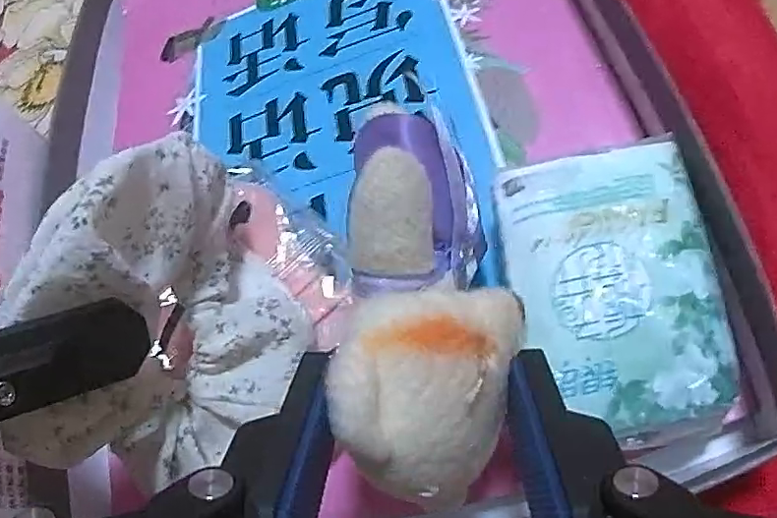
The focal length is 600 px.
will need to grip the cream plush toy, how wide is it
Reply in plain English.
3.4 cm wide.
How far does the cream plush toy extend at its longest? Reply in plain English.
Maybe 7.7 cm.
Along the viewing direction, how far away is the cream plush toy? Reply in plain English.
Its depth is about 10.7 cm.
